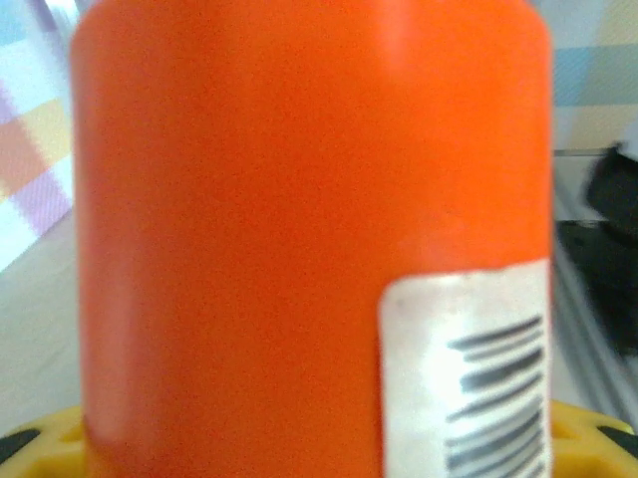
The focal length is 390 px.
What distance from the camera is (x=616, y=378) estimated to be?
0.34 m

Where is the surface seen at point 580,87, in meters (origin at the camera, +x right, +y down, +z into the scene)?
(0.411, -0.236, 0.596)

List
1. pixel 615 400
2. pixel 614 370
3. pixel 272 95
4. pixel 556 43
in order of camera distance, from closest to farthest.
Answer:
pixel 272 95, pixel 615 400, pixel 614 370, pixel 556 43

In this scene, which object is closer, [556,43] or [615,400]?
[615,400]

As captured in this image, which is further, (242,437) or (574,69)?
(574,69)

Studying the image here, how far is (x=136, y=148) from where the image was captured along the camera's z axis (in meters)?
0.05

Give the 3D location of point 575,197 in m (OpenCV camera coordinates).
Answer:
(0.372, -0.061, 0.550)

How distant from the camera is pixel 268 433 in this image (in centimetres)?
4.4

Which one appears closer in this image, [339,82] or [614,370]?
[339,82]

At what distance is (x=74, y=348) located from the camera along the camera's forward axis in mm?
431

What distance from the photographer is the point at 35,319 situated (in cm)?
47.3

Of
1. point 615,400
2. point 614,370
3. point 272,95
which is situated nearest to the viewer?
point 272,95

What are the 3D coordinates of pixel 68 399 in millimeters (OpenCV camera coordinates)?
(-241, 157, 381)

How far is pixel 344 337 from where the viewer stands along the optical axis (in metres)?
0.04

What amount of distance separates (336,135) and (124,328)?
35mm

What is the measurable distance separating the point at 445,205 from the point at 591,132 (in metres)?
0.76

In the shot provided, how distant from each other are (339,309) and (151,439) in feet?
0.10

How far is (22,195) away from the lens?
59.0 cm

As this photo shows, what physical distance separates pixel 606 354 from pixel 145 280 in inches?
17.26

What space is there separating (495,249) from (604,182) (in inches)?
15.54

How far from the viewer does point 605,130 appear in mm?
628

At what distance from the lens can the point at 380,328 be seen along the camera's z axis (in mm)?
44
